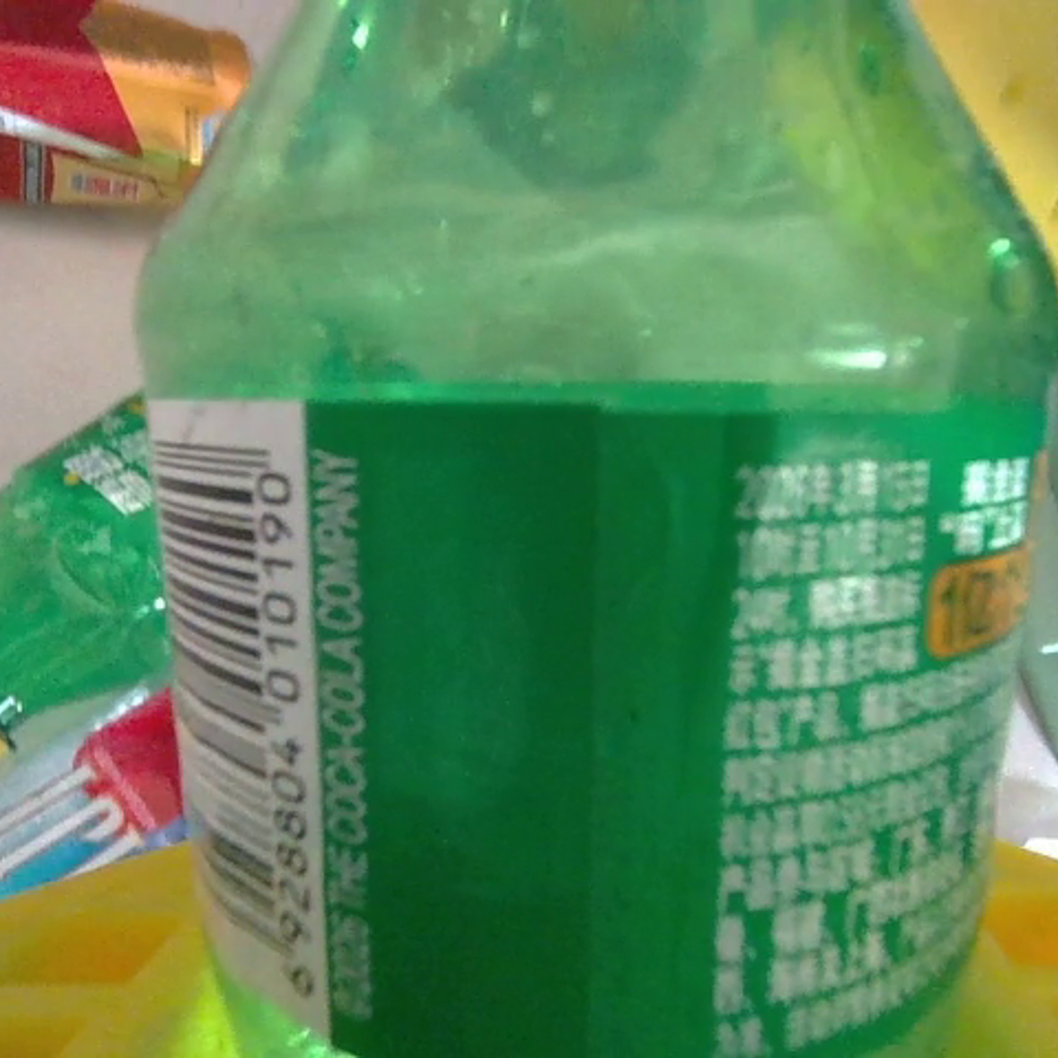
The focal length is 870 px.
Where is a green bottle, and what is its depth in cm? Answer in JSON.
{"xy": [605, 342], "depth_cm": 4.6}
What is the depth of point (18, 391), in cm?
25.3
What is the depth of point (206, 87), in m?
0.26
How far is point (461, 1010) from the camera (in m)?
0.05
